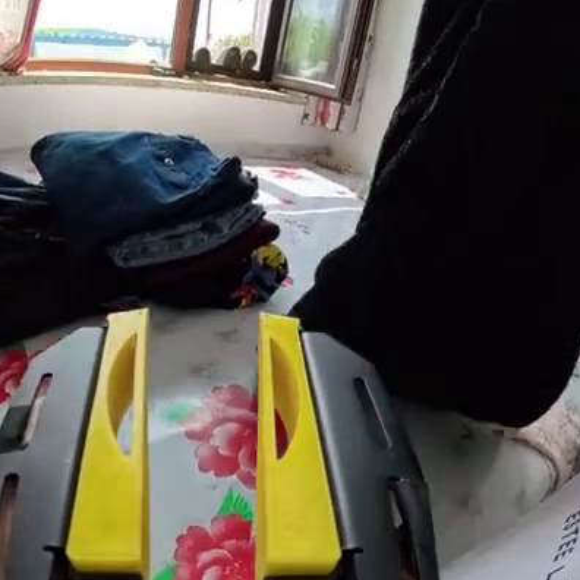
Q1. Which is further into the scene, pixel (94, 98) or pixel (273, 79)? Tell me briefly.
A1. Looks like pixel (273, 79).

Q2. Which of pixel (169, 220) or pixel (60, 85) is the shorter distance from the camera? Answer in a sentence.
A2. Pixel (169, 220) is closer to the camera.

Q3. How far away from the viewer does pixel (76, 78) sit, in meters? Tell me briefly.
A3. 1.52 meters from the camera.

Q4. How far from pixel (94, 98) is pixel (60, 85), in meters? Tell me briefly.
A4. About 0.17 meters apart.

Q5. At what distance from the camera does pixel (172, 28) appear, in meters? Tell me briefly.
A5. 1.87 meters.

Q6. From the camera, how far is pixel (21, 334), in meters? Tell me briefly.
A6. Close to 0.62 meters.

